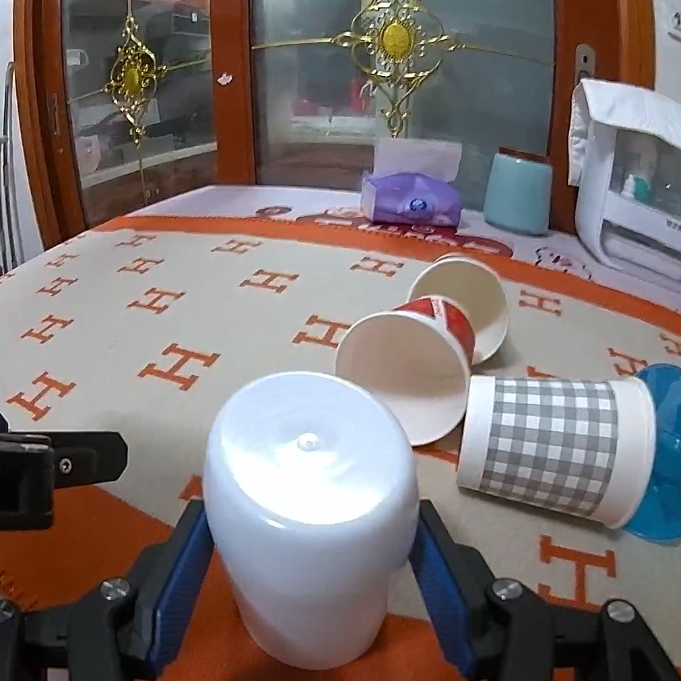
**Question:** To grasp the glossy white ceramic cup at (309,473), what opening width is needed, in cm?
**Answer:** 5.0

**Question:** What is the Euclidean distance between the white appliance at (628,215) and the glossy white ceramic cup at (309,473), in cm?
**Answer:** 60.8

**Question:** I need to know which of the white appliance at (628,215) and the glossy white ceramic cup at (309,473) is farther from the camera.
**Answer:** white appliance

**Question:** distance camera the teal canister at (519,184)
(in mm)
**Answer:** 503

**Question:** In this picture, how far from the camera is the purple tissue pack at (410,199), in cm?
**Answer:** 52.0

